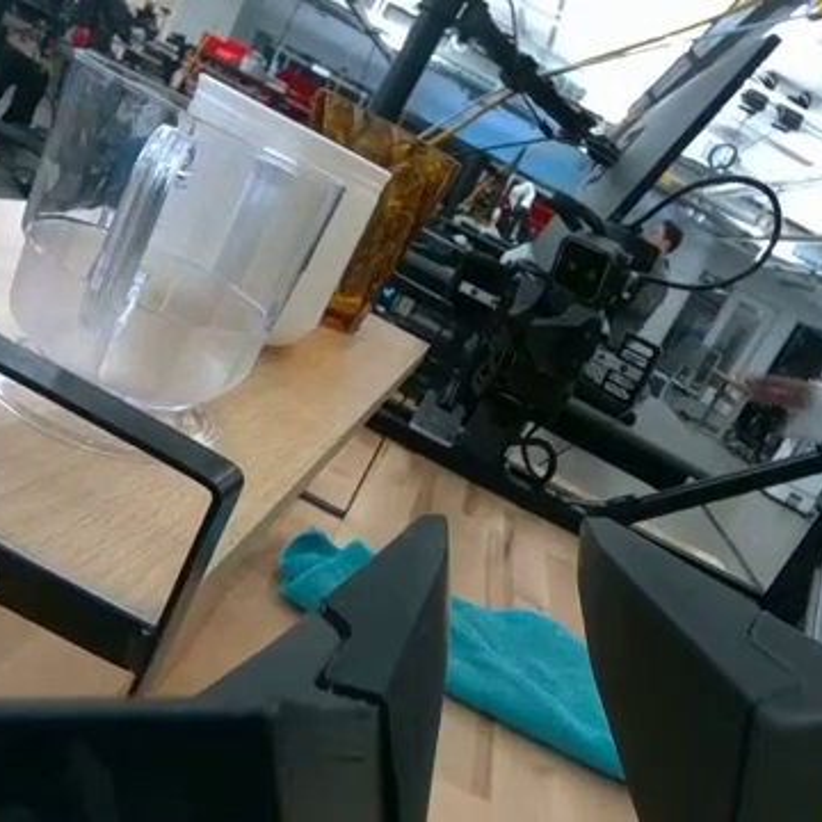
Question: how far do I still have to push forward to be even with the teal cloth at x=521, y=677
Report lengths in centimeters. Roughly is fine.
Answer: 28 cm

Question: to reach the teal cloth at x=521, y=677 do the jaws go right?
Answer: yes

